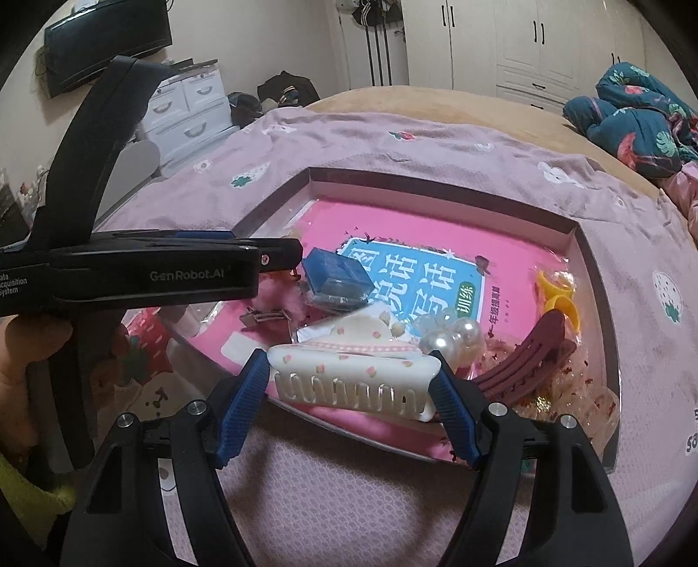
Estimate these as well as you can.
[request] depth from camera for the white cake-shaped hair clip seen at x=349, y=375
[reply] roughly 105 mm
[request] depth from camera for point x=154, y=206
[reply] roughly 349 mm
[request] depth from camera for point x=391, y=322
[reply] roughly 166 mm
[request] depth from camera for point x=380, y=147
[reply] roughly 363 mm
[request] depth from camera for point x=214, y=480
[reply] roughly 46 mm
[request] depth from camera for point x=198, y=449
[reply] roughly 53 mm
